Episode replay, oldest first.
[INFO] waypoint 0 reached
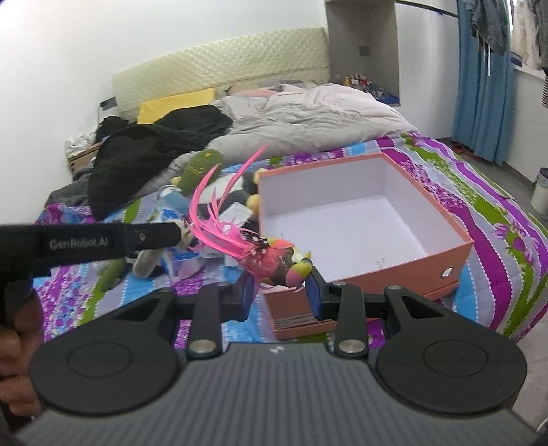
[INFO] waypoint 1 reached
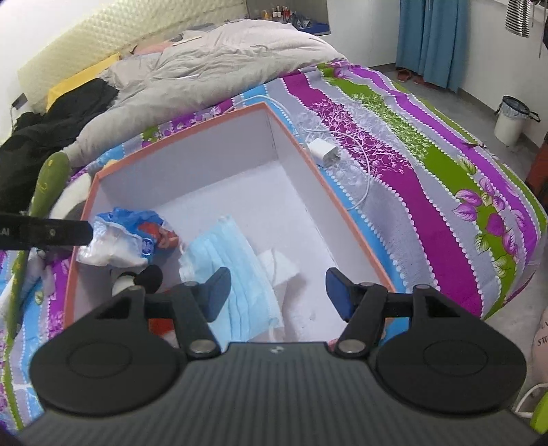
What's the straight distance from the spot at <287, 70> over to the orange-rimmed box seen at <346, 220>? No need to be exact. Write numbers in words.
six hundred seven millimetres
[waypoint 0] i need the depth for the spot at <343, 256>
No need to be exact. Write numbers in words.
four hundred seventy-six millimetres
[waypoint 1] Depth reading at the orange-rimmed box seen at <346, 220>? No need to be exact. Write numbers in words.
two hundred ten millimetres
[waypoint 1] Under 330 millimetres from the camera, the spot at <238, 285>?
yes
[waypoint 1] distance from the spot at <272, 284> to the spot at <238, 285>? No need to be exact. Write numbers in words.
thirty-six millimetres
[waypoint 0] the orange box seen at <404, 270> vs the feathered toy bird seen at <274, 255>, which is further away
the orange box
